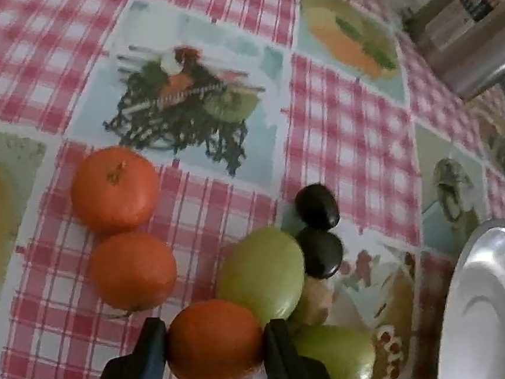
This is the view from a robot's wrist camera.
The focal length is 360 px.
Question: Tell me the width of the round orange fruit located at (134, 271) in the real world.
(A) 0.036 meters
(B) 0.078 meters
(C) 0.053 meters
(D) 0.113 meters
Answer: A

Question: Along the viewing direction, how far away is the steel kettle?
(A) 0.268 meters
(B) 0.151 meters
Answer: A

